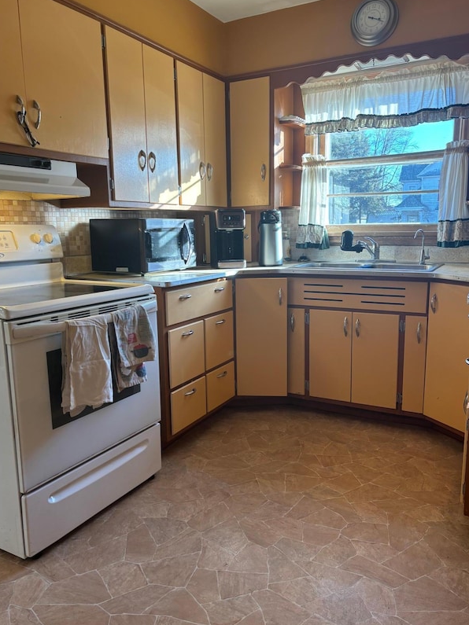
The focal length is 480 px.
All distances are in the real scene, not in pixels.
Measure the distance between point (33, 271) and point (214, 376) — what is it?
3.85ft

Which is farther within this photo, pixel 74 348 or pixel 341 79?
pixel 341 79

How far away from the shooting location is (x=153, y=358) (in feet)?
6.89

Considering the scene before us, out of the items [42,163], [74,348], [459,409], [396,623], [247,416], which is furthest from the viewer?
[247,416]

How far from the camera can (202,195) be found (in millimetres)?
3173

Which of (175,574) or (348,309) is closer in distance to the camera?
(175,574)

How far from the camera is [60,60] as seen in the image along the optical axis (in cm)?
213

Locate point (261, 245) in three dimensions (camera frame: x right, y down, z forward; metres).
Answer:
(0.18, -0.45, 3.23)

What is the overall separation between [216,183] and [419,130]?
1.40 metres

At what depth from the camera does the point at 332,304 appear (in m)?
2.93

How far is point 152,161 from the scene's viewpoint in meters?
2.70

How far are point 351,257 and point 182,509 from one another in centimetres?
215

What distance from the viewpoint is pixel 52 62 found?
2093 mm

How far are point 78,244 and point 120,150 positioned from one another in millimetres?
586

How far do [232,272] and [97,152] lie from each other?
41.5 inches

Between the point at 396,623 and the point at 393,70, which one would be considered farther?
the point at 393,70

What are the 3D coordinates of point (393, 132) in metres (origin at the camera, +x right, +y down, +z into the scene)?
(1.09, -1.23, 3.29)

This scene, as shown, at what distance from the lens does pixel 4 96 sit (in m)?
1.91

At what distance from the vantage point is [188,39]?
2987 mm

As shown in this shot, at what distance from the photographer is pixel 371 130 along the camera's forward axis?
3361mm

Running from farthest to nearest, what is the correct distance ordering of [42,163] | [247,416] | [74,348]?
1. [247,416]
2. [42,163]
3. [74,348]

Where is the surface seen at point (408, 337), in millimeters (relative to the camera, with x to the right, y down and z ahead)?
(990, 143, 2745)

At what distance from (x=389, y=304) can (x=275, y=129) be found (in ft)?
4.78
